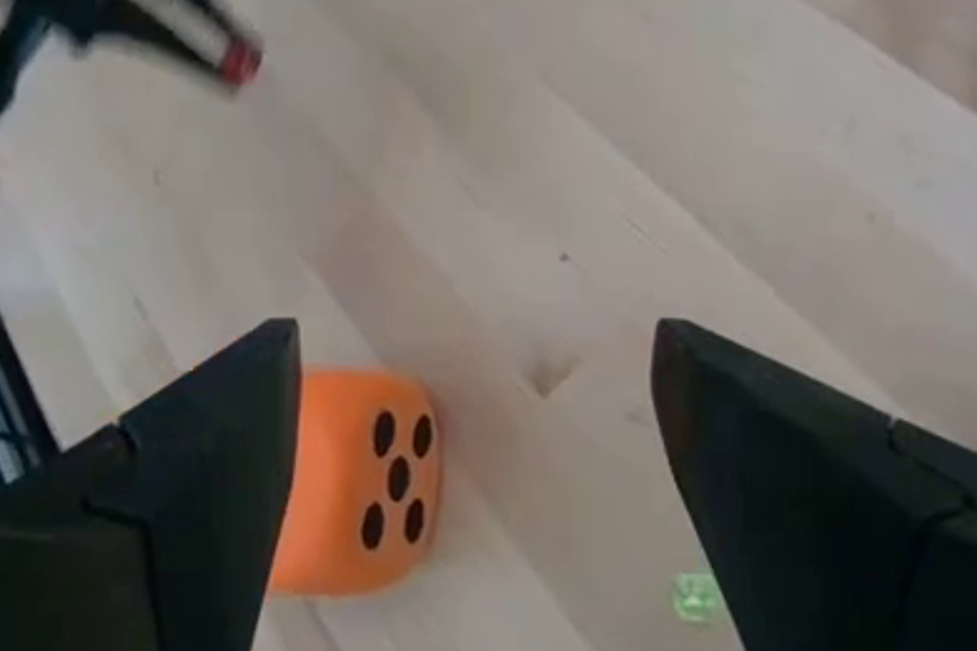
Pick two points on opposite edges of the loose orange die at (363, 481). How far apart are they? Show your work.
Physical size: about 8.1 cm
Endpoints: (346, 595), (382, 368)
Size in pixels = sqrt((382 - 346)^2 + (595 - 368)^2) = 230 px
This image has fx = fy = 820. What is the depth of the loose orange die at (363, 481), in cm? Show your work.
Distance = focal length * physical size / size in pixels = 820 * 8.1 / 230 = 28.9 cm
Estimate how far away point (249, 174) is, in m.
0.435
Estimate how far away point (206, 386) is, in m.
0.083
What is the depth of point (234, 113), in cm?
45.0
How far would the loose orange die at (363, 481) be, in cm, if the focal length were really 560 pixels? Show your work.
Distance = focal length * physical size / size in pixels = 560 * 8.1 / 230 = 19.7 cm
